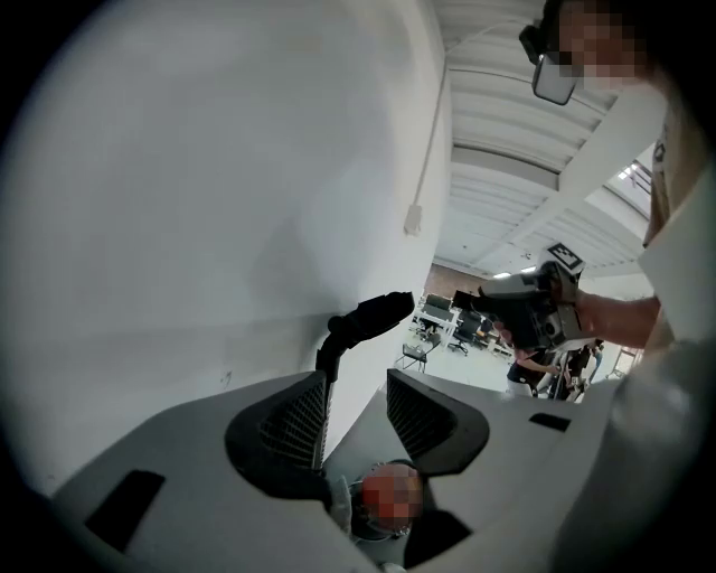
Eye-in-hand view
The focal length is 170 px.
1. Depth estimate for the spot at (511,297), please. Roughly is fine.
Approx. 18 cm
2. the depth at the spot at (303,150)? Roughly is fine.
Approx. 16 cm
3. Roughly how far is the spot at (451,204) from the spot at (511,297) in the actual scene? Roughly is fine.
Approx. 308 cm
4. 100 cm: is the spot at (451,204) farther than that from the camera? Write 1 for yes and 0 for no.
1
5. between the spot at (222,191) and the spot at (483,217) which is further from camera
The spot at (483,217)
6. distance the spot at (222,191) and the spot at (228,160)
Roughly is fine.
Approx. 3 cm
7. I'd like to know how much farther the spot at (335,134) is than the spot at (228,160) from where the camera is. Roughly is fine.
Approx. 8 cm
